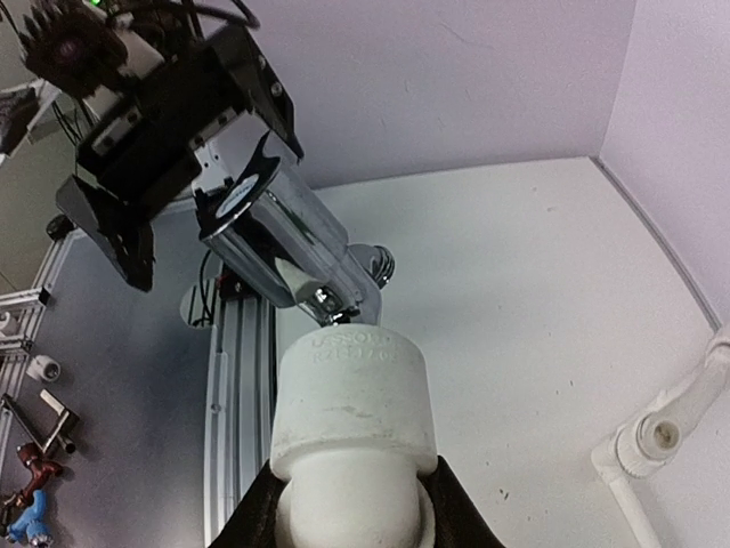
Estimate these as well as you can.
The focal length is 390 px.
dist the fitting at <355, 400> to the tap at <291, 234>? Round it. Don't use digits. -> Two inches.
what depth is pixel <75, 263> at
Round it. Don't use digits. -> Twenty-eight inches.
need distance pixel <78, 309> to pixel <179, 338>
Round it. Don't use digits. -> Ten inches.
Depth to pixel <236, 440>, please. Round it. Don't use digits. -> Eighteen inches.
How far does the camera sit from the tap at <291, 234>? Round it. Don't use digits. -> Four inches.
